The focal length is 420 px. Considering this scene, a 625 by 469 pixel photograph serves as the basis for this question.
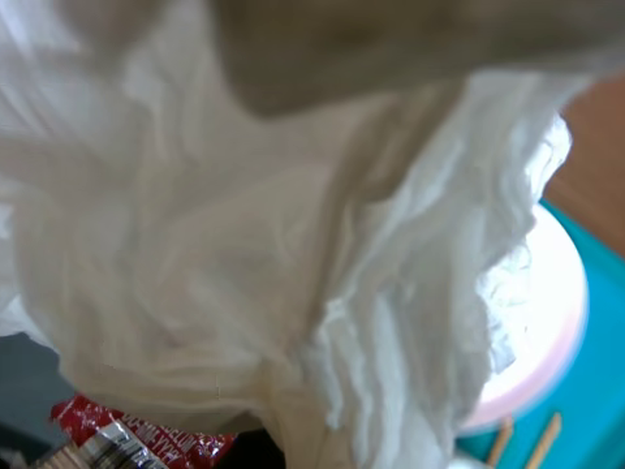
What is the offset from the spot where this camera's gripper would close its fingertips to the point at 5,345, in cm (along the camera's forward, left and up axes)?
(19.3, 21.1, -4.4)

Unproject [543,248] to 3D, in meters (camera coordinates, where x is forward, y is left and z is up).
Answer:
(0.315, -0.171, -0.010)

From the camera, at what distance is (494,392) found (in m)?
0.340

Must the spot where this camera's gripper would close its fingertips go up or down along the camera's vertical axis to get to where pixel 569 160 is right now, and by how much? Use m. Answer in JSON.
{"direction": "up", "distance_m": 0.089}

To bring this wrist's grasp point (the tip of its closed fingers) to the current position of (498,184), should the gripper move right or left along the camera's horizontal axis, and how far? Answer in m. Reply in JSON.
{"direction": "right", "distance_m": 0.133}

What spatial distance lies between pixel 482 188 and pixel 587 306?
0.465 ft

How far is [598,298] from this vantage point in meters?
0.340

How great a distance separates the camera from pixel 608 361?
0.353 m

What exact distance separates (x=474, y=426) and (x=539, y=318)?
0.100 m

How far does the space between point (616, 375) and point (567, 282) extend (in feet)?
0.375

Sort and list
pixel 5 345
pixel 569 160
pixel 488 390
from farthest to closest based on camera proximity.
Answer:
pixel 488 390, pixel 569 160, pixel 5 345

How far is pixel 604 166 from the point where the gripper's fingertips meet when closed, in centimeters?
33.3

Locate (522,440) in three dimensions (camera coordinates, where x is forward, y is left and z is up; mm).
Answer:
(358, -178, -175)

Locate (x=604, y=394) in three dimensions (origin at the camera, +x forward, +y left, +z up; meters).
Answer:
(0.359, -0.248, -0.135)

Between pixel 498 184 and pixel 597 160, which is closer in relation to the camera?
pixel 498 184

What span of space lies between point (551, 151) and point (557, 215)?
49 millimetres

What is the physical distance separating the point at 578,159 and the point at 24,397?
44.5cm

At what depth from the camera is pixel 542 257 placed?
31.9 cm

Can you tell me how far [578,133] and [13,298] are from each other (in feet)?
1.386

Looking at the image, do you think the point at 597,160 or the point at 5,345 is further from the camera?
the point at 597,160

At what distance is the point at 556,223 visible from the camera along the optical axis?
0.998 feet

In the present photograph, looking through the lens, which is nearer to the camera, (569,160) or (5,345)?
(5,345)

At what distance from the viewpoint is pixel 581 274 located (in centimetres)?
31.0

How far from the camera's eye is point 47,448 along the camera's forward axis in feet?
1.007

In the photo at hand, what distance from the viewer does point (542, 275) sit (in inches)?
12.79

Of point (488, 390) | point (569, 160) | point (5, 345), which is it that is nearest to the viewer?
point (5, 345)

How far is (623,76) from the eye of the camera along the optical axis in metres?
0.311
